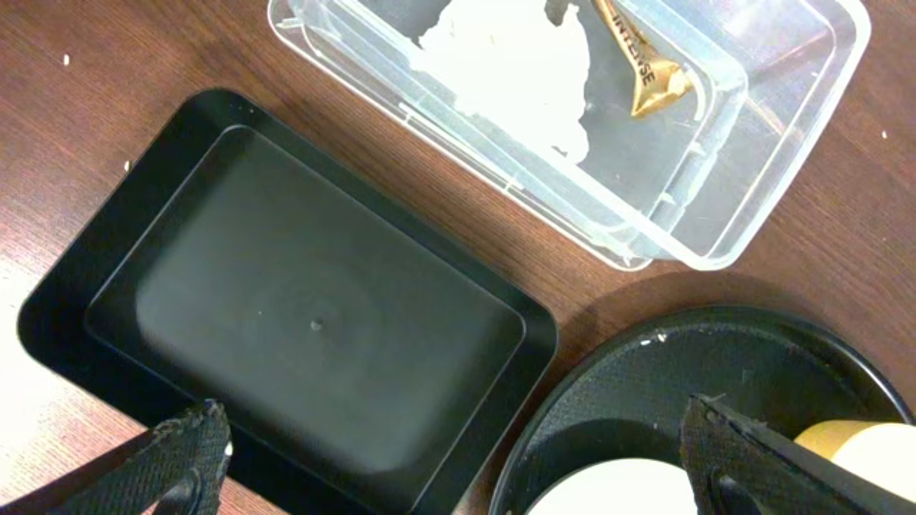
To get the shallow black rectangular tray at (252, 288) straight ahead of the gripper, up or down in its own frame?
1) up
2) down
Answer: 2) down
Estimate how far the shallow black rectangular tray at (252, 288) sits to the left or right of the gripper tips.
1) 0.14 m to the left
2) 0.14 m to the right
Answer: 1) 0.14 m to the left
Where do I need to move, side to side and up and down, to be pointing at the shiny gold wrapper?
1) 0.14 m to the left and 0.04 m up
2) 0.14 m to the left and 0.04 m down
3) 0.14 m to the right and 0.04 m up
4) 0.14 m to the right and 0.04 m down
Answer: 3) 0.14 m to the right and 0.04 m up
